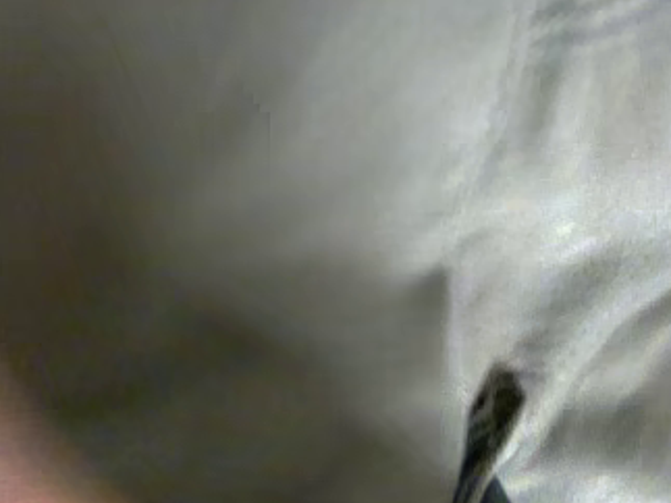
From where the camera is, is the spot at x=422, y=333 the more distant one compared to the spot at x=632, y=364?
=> no
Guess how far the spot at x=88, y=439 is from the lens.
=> 144 mm
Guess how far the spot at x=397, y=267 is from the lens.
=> 142 mm
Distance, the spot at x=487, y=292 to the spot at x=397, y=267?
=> 24 mm
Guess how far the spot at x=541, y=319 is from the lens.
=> 160 mm
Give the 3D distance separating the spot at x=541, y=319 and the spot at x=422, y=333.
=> 32 mm
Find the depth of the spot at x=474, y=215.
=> 140 mm
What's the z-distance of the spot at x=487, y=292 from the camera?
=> 151 mm
